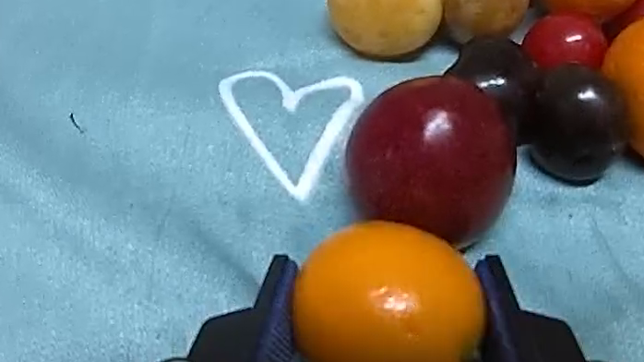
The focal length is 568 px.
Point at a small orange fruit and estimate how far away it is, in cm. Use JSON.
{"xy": [388, 317], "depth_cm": 9.3}
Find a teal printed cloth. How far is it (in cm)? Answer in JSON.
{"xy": [14, 19], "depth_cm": 17.4}
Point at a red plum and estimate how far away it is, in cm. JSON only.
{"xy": [430, 159], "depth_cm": 11.9}
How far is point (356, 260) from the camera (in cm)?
10.0
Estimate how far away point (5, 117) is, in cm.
14.5
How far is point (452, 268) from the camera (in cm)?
10.2
